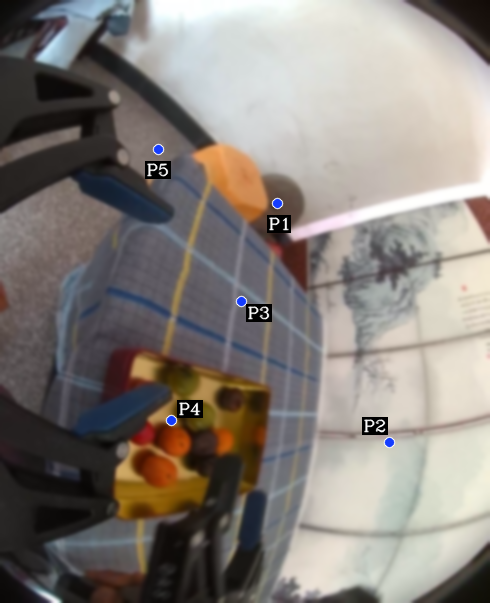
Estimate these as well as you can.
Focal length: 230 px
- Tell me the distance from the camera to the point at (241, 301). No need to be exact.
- About 0.40 m.
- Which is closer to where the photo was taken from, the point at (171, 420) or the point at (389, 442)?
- The point at (171, 420).
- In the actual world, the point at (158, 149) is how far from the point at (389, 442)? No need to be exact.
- About 1.85 m.
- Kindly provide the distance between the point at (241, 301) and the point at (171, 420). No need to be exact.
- About 0.23 m.
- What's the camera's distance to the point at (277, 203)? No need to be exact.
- About 1.53 m.
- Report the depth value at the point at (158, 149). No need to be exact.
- About 1.06 m.
